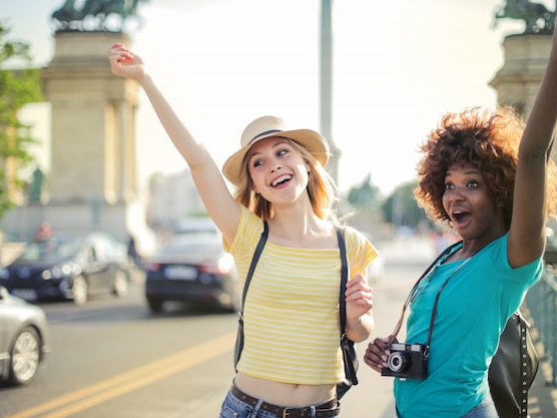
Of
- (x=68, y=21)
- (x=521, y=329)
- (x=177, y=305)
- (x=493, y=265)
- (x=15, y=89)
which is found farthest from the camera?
(x=68, y=21)

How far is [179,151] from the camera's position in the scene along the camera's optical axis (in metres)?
2.67

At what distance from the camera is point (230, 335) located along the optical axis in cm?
1027

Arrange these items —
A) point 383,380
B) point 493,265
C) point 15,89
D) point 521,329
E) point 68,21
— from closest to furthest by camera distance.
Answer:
point 493,265 < point 521,329 < point 383,380 < point 15,89 < point 68,21

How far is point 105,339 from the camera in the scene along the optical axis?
10.0 meters

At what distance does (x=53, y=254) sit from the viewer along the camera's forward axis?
15347 millimetres

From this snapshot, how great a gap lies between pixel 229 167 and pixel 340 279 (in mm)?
604

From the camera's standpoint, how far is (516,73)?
13.4 m

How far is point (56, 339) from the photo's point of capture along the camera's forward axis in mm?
10035

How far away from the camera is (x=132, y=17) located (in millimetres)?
35846

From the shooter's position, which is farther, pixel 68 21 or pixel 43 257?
pixel 68 21

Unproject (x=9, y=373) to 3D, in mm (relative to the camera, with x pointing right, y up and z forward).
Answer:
(-2464, -1505, 6992)

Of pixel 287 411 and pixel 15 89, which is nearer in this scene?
pixel 287 411

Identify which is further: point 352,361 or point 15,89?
point 15,89

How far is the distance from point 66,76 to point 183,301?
75.7 feet

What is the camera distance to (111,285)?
1624cm

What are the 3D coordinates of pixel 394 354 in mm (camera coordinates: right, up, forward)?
(332, -416, 2177)

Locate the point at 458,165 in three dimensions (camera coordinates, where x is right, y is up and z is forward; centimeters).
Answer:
(55, 13, 234)

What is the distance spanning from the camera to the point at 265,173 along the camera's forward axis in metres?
2.67

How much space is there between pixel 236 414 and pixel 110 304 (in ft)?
42.0

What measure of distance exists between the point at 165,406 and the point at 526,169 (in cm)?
492

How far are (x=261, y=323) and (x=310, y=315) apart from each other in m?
0.16

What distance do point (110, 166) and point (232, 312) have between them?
75.0ft
